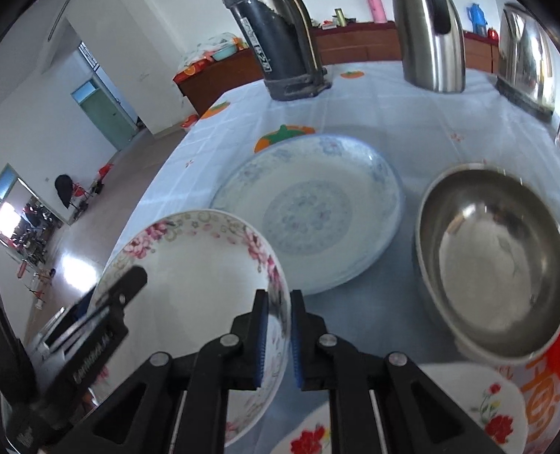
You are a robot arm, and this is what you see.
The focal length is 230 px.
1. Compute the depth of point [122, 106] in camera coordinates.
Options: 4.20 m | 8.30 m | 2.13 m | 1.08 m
4.20 m
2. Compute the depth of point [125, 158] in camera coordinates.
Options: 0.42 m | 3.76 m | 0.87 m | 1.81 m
3.76 m
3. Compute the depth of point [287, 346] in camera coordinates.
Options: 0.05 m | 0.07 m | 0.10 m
0.10 m
